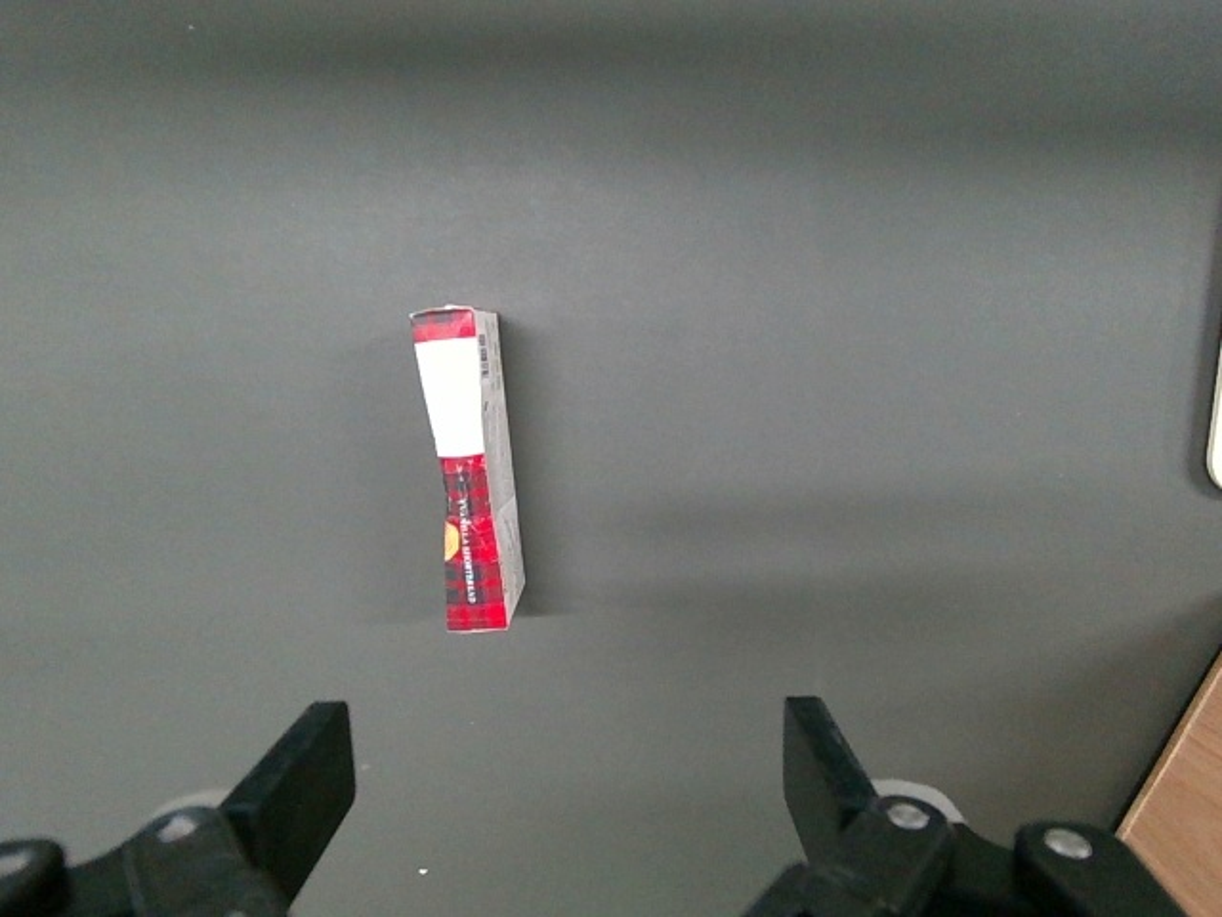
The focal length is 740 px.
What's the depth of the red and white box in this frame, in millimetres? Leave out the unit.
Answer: 430
